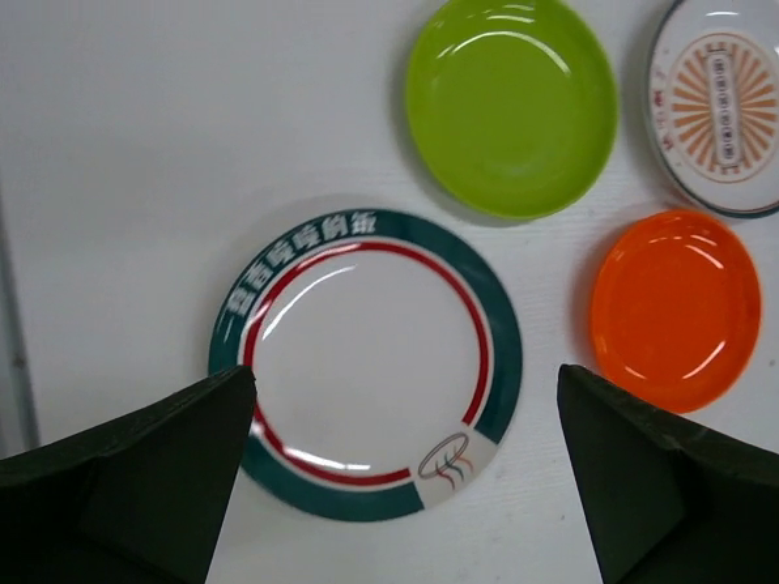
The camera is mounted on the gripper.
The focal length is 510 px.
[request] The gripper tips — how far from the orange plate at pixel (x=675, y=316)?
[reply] approximately 31.0 cm
